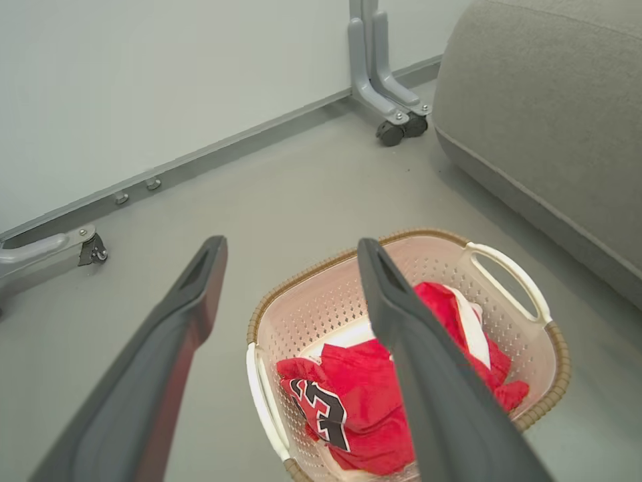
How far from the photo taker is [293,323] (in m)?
0.45

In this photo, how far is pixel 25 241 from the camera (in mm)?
692

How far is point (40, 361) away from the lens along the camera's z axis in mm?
536

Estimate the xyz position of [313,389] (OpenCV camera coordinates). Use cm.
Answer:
(-0.8, 15.2, 34.0)

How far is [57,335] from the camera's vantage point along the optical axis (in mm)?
566

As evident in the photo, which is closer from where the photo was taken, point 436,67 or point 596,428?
point 596,428

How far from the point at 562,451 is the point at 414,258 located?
0.28 metres

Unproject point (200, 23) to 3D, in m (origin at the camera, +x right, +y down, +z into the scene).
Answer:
(-0.232, -0.425, 0.592)

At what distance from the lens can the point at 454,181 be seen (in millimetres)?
701

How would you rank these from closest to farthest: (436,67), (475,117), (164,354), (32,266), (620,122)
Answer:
1. (164,354)
2. (620,122)
3. (475,117)
4. (32,266)
5. (436,67)

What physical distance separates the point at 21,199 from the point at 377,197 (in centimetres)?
77.0

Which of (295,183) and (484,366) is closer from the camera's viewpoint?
(484,366)

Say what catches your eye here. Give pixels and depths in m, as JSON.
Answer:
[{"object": "basket", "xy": [556, 364], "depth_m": 0.329}]

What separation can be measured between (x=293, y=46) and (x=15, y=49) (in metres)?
0.53

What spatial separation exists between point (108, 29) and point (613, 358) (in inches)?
36.80

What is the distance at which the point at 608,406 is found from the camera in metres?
0.43

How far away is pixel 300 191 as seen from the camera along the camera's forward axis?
73.8cm

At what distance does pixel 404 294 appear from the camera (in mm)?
84
